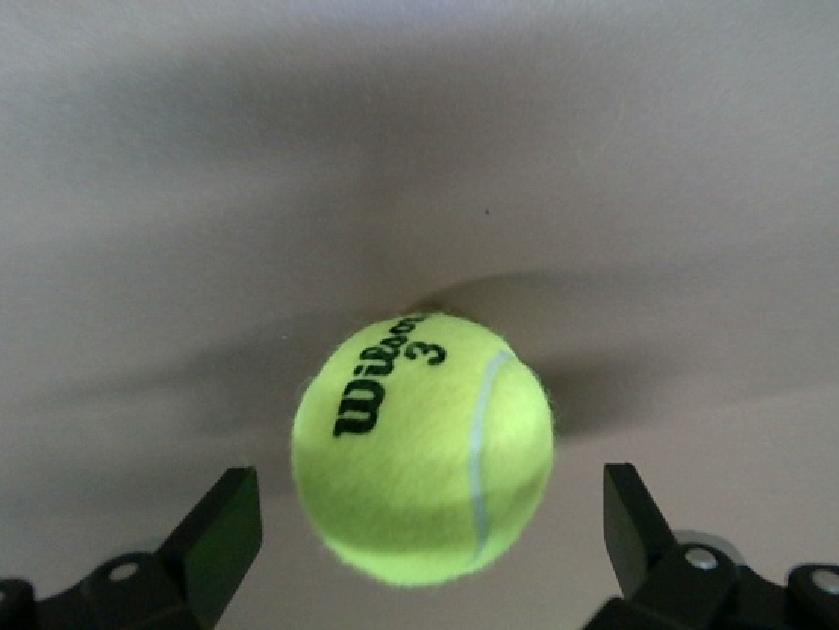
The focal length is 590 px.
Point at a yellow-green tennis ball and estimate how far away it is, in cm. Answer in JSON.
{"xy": [423, 429], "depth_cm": 13.5}
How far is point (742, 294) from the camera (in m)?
0.178
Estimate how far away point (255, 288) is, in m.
0.176
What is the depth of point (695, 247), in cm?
17.2
